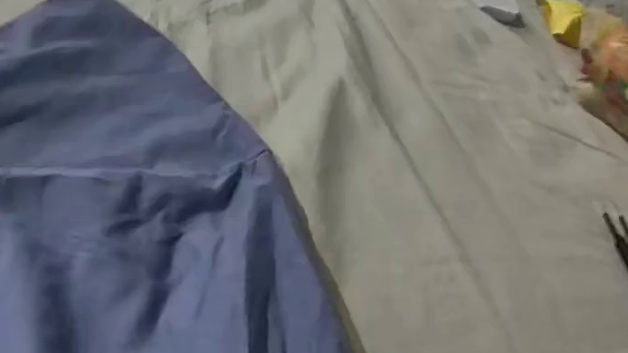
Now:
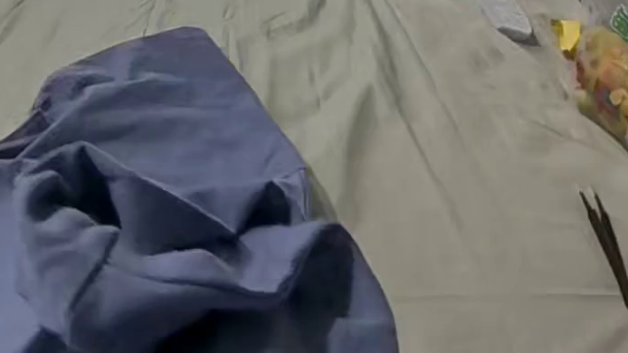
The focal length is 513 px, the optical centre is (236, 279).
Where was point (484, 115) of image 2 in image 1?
[483, 115]
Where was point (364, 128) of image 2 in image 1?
[339, 136]
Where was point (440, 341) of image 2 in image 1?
out of view
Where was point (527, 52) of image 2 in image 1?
[515, 36]
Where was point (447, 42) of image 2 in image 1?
[426, 23]
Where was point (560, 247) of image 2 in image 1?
[592, 291]
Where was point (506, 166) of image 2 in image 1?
[517, 183]
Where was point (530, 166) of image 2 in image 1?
[545, 181]
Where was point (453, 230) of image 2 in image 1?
[467, 280]
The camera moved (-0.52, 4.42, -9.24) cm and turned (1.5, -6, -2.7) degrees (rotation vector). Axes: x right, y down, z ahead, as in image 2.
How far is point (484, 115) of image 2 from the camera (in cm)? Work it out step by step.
Same point in image 1: (483, 115)
Lens distortion: too large to triangulate
Depth by eye ≈ 39.0 cm
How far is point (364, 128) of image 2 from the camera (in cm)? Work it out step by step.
Same point in image 1: (339, 136)
Lens distortion: too large to triangulate
Depth by eye ≈ 37.0 cm
